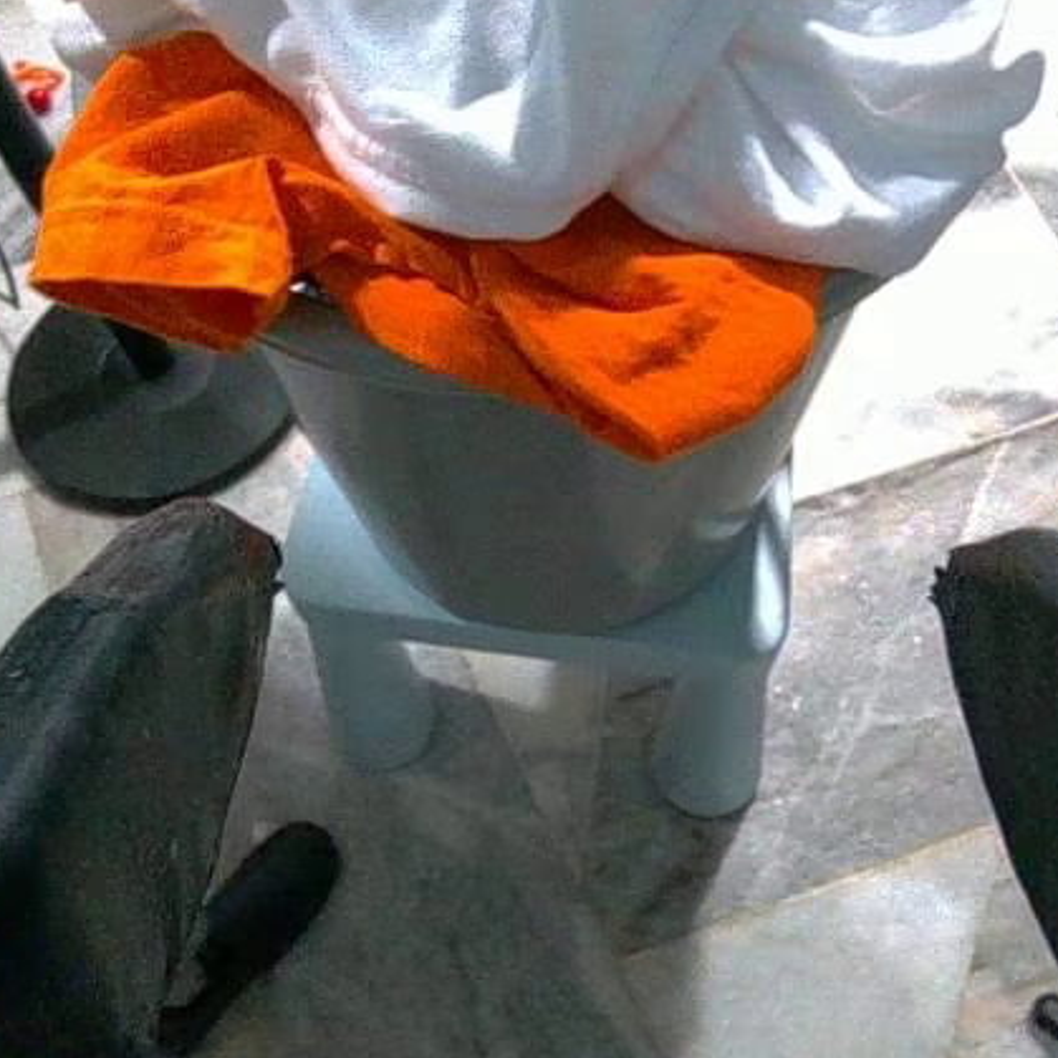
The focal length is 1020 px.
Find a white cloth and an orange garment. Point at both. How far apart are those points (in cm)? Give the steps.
White cloth: pixel (796, 94), depth ~ 27.9 cm
Orange garment: pixel (190, 193), depth ~ 28.1 cm
Difference across the image ~ 17.0 cm
Depth difference = 28.1 - 27.9 = 0.2 cm
Total distance = sqrt(difference across the image**2 + depth difference**2) = sqrt(17.0**2 + 0.2**2) = 17.0 cm
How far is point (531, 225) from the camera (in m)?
0.279
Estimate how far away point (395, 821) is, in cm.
86.8
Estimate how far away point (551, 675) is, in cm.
91.5
